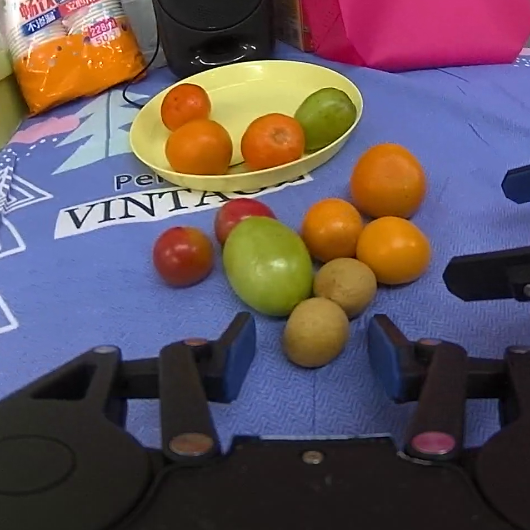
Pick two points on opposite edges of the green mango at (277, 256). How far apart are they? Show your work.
Real size ≈ 3.8 cm
Opposite edges: (235, 292), (300, 237)
Apparent size = sqrt((300 - 235)^2 + (292 - 237)^2) = 85 px
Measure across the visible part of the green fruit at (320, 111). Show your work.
Real size ≈ 3.7 cm
Opposite edges: (311, 94), (336, 140)
Apparent size = sqrt((336 - 311)^2 + (140 - 94)^2) = 52 px
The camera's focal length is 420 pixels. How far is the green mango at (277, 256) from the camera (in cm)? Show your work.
Depth = focal length * real size / apparent size = 420 * 3.8 / 85 = 18.8 cm
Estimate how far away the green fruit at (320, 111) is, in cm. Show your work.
Depth = focal length * real size / apparent size = 420 * 3.7 / 52 = 29.9 cm
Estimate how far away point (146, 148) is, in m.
0.29
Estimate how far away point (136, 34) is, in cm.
47.1
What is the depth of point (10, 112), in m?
0.35
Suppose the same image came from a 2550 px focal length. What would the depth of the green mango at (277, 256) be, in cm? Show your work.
Depth = focal length * real size / apparent size = 2550 * 3.8 / 85 = 114.0 cm
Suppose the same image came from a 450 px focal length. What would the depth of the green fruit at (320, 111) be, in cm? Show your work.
Depth = focal length * real size / apparent size = 450 * 3.7 / 52 = 32.0 cm
